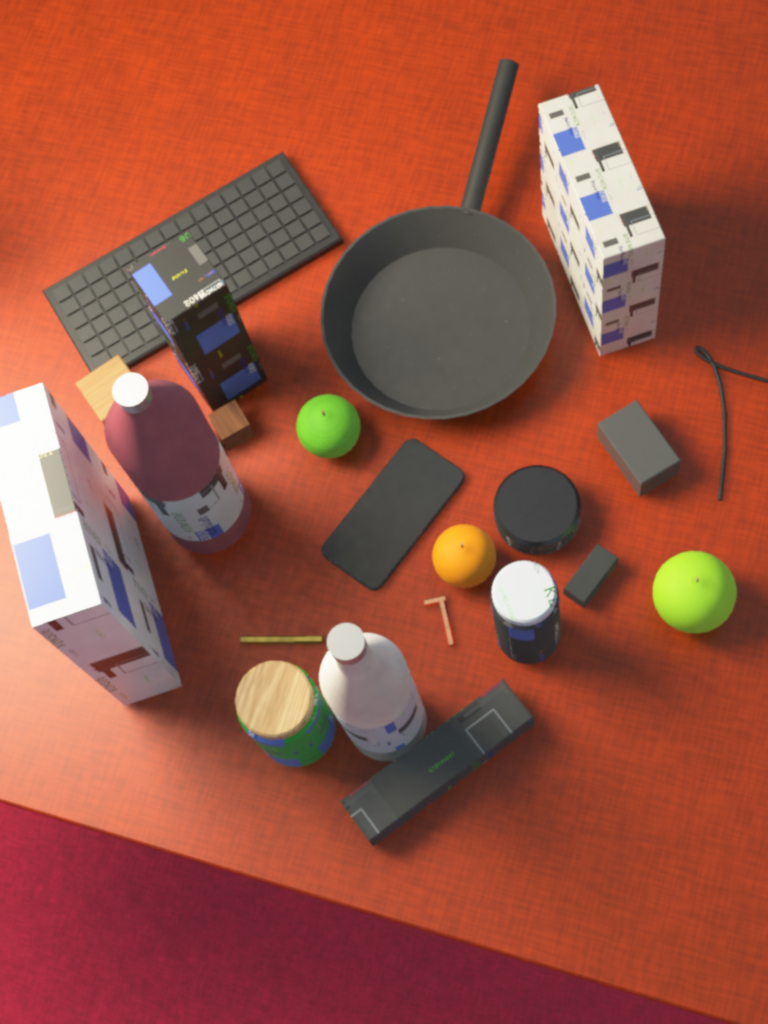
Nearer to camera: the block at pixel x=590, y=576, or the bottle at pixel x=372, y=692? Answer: The bottle.
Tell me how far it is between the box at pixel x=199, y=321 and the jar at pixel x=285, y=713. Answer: About 0.37 m.
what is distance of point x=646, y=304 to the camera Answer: About 1.59 m.
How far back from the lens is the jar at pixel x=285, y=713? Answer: About 1.44 m.
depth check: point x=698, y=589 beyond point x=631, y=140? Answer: No.
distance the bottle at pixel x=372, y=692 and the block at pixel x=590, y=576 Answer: About 0.31 m.
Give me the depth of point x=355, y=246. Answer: About 1.69 m.
